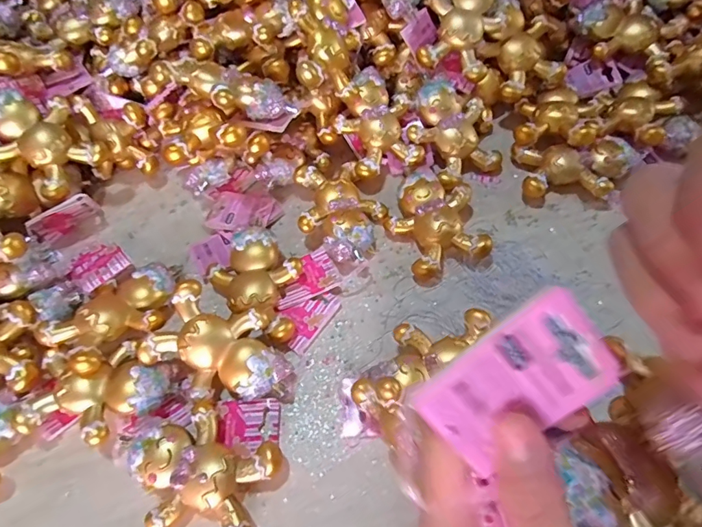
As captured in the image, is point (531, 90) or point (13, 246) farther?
point (531, 90)

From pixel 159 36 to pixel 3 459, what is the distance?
1.292 ft

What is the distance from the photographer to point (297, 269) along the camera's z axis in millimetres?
398

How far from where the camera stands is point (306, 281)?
41.2 centimetres

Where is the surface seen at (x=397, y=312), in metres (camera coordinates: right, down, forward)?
(0.040, 0.043, 0.399)

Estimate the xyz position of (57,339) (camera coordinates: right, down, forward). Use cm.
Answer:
(-23.4, 6.1, 36.6)

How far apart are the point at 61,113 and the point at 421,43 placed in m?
0.365

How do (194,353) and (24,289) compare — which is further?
(24,289)

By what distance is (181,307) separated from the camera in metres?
0.358

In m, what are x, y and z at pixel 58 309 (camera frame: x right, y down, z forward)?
(-0.251, 0.039, 0.393)

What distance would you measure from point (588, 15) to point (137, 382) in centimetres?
57.5

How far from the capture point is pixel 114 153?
46.0 cm

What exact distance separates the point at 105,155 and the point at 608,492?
1.554 ft

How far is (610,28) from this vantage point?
0.497 metres

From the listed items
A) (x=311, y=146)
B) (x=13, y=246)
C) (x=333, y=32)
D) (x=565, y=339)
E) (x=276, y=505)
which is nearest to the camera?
(x=565, y=339)

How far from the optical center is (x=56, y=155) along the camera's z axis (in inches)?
16.90

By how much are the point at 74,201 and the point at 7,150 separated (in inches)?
2.73

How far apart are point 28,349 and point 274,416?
8.37 inches

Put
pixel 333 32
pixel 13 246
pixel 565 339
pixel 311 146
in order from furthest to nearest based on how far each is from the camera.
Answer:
pixel 311 146 > pixel 333 32 > pixel 13 246 > pixel 565 339

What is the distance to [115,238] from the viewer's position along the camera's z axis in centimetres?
45.7

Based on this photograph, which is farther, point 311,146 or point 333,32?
point 311,146

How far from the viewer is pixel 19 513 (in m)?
0.338

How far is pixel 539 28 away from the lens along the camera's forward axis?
0.473 m
